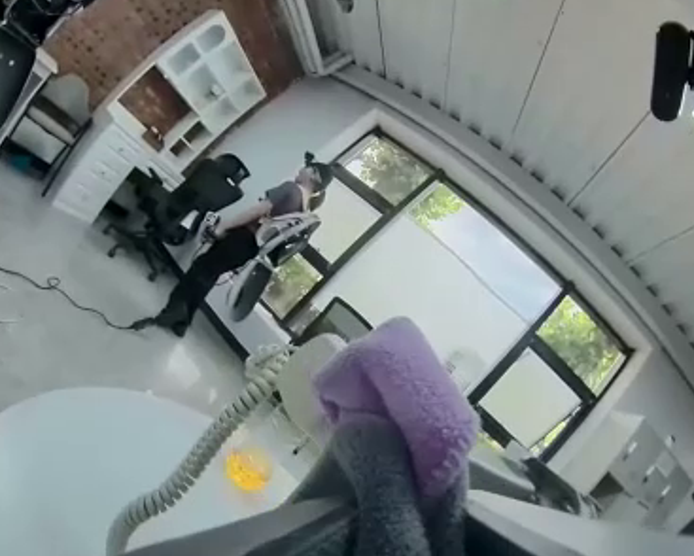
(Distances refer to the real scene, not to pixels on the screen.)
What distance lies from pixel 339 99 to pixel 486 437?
12.460ft

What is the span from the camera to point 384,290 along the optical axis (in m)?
2.66

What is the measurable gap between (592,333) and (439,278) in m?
1.64

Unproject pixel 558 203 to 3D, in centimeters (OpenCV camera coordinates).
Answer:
(181.1, -76.2, 213.1)

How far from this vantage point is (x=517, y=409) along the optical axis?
2.06 metres

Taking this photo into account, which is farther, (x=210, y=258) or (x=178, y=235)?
(x=178, y=235)

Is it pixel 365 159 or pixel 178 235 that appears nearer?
pixel 178 235

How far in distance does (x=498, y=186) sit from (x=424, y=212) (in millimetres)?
754

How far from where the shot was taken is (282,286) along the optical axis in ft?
9.54

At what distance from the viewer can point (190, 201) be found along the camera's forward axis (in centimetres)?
217.3

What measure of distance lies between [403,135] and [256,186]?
5.182ft

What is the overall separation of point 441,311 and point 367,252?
2.983ft

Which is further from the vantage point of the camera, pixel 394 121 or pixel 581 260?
pixel 394 121

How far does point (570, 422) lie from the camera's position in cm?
185.2

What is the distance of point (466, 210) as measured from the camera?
274.9cm

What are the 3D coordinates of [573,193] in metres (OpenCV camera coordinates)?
(1.834, -0.817, 1.961)

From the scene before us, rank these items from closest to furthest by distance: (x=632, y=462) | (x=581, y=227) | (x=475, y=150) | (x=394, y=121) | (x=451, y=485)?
(x=451, y=485) → (x=632, y=462) → (x=581, y=227) → (x=475, y=150) → (x=394, y=121)

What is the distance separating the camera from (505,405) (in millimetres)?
2098

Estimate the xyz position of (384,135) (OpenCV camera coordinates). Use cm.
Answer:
(37.7, -163.0, 318.9)

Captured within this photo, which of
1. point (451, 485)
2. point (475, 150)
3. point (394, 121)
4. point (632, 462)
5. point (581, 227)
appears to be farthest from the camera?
point (394, 121)

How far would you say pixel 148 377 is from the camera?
1.34 meters

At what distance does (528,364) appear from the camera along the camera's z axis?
7.073 ft

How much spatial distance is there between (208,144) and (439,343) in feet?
10.64
